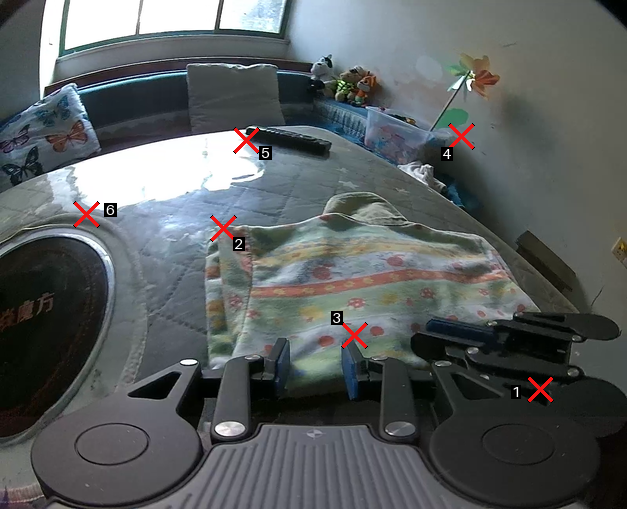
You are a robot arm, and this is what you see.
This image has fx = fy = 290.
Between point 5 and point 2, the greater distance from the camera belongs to point 5.
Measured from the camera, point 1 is 9.6 centimetres away.
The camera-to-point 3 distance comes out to 18.2 centimetres.
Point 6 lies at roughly 25.9 centimetres from the camera.
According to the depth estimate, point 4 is 132.2 centimetres from the camera.
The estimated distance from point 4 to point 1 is 162.6 centimetres.
